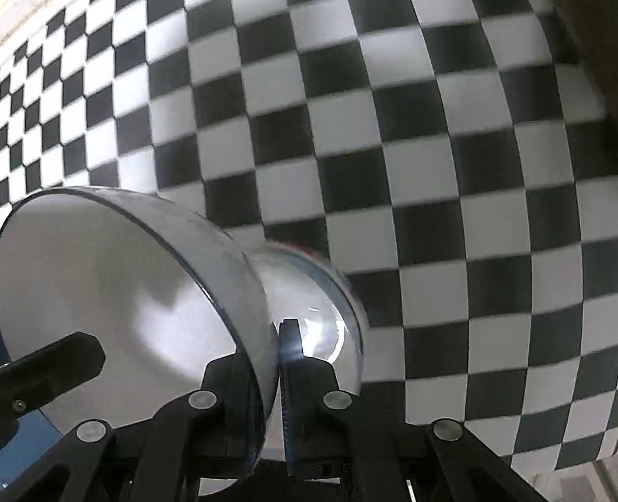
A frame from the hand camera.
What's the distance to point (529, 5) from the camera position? Approximately 16.3 centimetres
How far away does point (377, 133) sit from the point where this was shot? Approximately 20.6 centimetres
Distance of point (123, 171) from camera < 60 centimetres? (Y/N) Y
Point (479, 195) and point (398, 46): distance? Approximately 10.2 centimetres
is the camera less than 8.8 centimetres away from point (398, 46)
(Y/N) N
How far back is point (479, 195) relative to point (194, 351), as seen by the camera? Approximately 3.9 centimetres
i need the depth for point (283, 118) Approximately 22.1 centimetres
